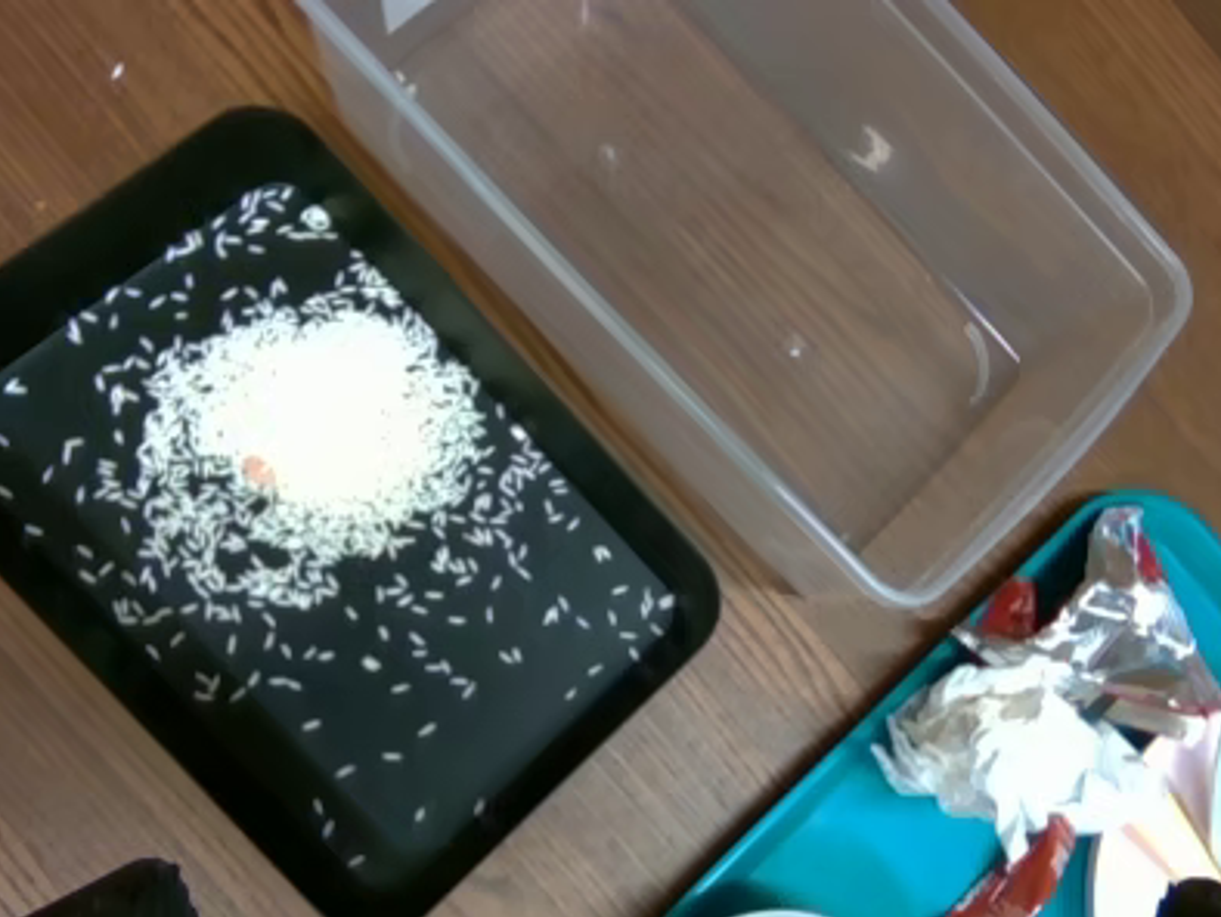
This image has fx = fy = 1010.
Say someone nudges the rice-strewn black tray near (379, 714) straight away from the middle of the picture. Would it slide left or right?

left

Would the horizontal pixel coordinate of the centre be larger than that of the red sachet near (1014, 893)?

no

